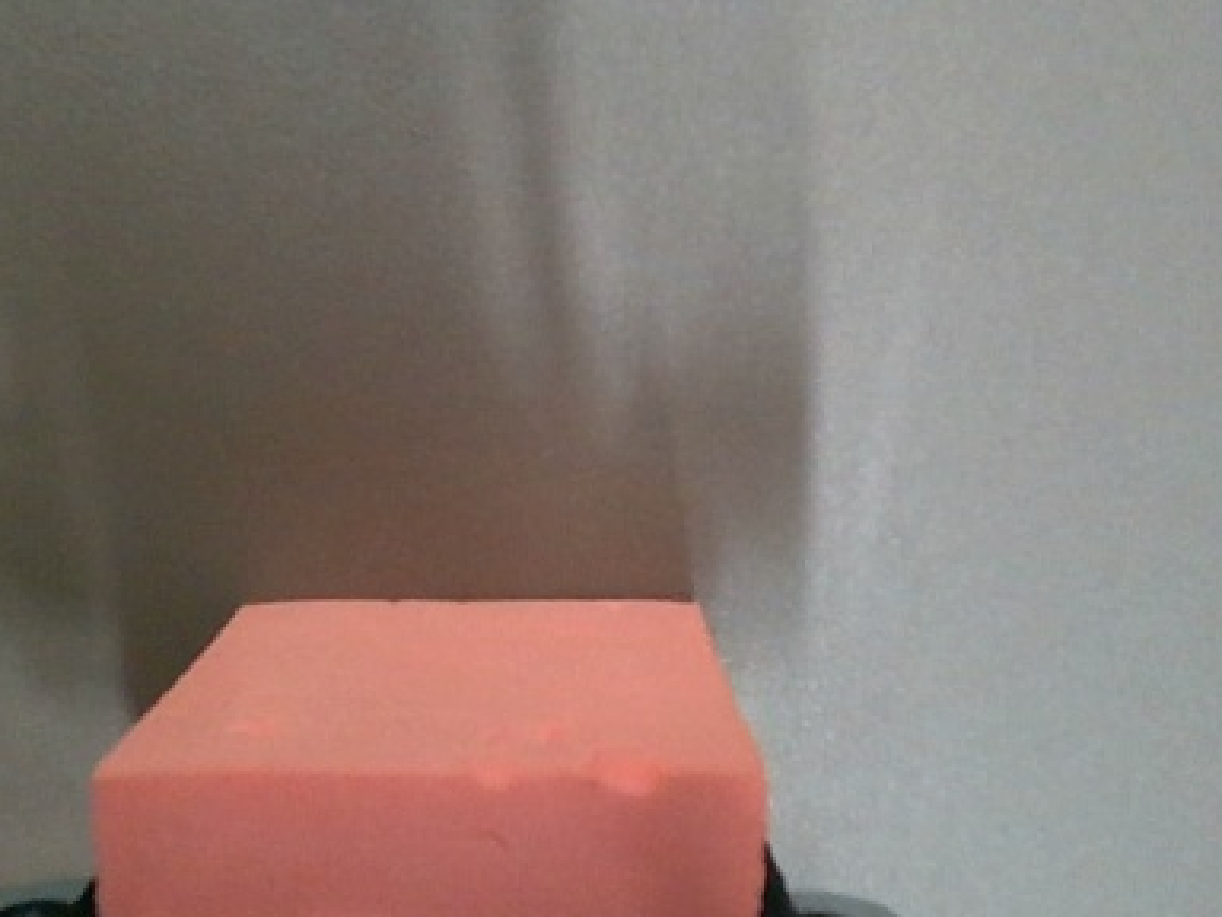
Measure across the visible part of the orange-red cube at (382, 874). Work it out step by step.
Real size ≈ 5.9 cm
Opposite edges: (100, 874), (762, 874)
Apparent size = 762 − 100 = 662 px
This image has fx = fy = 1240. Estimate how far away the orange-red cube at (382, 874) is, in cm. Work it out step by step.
Distance from the camera = focal length × real size / apparent size = 1240 × 5.9 / 662 = 11.1 cm
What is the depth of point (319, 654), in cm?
14.2
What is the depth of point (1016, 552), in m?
0.17
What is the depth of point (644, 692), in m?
0.13
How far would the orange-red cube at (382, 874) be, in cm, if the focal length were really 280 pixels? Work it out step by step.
Distance from the camera = focal length × real size / apparent size = 280 × 5.9 / 662 = 2.5 cm
